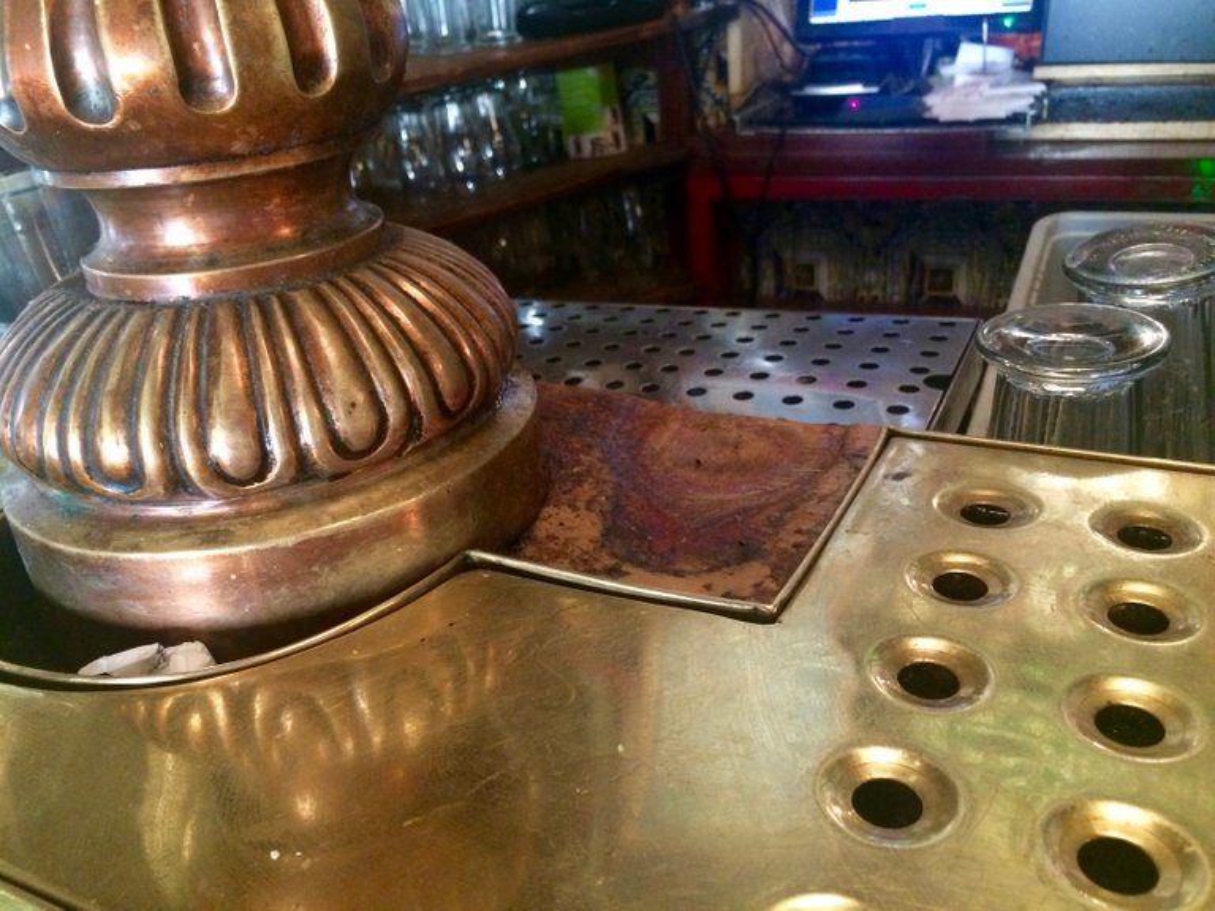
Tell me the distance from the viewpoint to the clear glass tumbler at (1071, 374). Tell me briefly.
57.7cm, roughly.
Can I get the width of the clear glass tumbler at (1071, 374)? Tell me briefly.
The clear glass tumbler at (1071, 374): about 6.4cm.
